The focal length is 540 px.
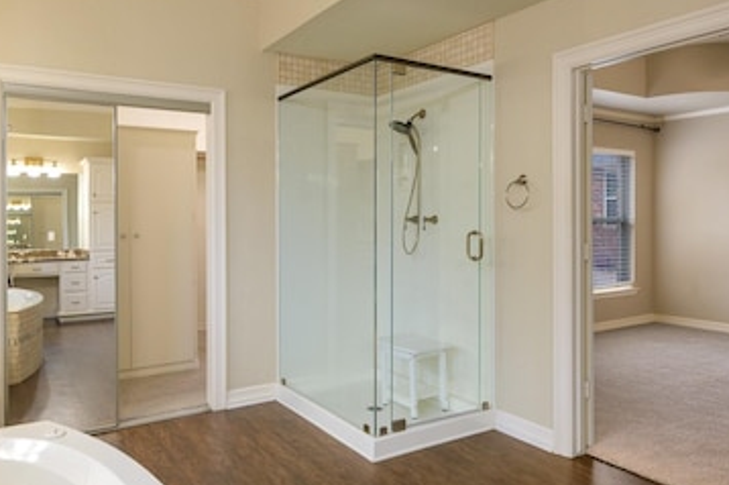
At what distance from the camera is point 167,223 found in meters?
4.07

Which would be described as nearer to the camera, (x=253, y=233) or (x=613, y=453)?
(x=613, y=453)

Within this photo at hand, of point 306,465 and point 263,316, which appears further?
point 263,316

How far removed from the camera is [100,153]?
340 cm

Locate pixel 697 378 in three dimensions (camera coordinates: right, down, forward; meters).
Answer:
(2.62, 1.06, 4.57)

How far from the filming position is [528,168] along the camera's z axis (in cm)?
313

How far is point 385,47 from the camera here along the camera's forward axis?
146 inches

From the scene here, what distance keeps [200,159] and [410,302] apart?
303 centimetres

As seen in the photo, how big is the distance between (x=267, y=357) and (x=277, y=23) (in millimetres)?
2232

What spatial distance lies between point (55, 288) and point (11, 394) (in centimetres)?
69

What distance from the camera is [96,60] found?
3040 mm

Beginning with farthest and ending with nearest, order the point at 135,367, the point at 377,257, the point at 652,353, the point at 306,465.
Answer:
the point at 652,353 → the point at 135,367 → the point at 377,257 → the point at 306,465

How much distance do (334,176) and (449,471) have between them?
6.21 ft

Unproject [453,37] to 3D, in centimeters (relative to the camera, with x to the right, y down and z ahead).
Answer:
(57, -135, 355)

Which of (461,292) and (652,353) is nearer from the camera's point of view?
(461,292)

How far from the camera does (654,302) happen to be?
6997mm

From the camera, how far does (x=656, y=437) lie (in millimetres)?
3295

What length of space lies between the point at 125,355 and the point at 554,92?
335 centimetres

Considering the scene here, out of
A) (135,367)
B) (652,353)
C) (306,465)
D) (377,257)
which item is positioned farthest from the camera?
(652,353)

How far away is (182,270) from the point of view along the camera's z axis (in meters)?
4.20

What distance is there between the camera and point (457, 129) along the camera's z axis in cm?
353

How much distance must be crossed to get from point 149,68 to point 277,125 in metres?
0.92

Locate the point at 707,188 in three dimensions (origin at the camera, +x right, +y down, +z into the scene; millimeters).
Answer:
(3898, -638, 6495)
